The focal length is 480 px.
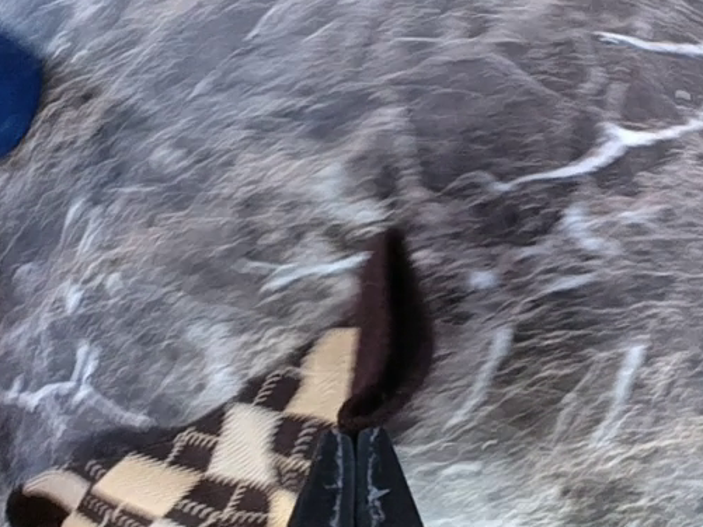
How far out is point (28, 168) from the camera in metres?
0.237

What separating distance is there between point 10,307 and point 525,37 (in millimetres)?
302

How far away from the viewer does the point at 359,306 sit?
183 millimetres

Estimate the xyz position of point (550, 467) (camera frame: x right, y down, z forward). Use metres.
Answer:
(0.075, 0.077, 0.160)

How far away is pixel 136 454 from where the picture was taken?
192 mm

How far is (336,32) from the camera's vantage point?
196 mm

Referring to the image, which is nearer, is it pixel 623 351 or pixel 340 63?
pixel 623 351

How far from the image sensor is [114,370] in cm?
20.9

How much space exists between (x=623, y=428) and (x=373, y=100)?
0.163 m

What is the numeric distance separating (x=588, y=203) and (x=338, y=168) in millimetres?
98

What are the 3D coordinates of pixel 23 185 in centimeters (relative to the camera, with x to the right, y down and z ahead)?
(-19.4, -4.6, 23.7)

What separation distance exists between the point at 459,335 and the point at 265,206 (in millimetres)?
93

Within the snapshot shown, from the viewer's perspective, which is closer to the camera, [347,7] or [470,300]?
[470,300]

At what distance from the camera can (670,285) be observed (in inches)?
6.09

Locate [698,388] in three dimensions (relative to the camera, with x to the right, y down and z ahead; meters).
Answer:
(0.133, 0.048, 0.148)

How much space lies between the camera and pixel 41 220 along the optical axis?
0.230 metres

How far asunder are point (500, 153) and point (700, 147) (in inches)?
3.39

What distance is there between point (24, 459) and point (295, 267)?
0.208m

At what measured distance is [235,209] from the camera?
0.199 m

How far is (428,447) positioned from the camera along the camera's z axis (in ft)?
0.564

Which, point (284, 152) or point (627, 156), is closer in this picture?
point (627, 156)
